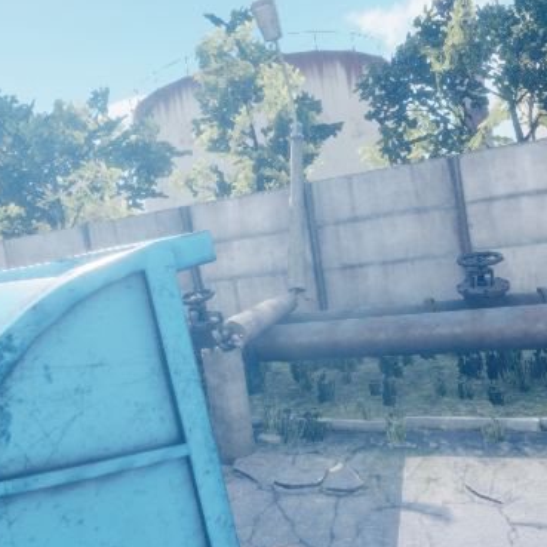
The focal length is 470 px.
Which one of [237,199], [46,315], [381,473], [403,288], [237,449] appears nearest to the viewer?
[46,315]

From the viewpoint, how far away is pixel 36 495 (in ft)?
6.53

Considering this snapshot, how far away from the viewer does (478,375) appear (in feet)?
25.9

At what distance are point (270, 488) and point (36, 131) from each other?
12970 mm

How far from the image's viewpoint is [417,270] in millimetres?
9733

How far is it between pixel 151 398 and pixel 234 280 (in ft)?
27.9

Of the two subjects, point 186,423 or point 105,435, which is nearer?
point 105,435

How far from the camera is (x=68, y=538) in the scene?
82.2 inches

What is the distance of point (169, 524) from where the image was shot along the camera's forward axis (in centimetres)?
247

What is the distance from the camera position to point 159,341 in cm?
246

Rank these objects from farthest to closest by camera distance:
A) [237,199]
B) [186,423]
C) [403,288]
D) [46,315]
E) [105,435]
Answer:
[237,199] > [403,288] > [186,423] > [105,435] > [46,315]

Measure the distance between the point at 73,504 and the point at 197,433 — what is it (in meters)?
0.70

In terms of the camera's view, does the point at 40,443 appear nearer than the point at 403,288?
Yes

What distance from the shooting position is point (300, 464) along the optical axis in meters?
5.82

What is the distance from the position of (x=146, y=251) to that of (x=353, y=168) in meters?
79.5

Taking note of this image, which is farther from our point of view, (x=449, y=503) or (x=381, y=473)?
(x=381, y=473)

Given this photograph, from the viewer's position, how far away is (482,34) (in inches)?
436

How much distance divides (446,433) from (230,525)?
423cm

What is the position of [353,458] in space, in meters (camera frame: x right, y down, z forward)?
(0.92, 2.19, 5.81)

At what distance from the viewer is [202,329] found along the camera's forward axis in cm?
776

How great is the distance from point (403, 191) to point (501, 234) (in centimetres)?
194

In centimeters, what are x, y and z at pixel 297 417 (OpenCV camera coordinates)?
(32, 209, 707)

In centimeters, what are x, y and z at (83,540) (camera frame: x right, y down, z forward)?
(-86, 120, 214)
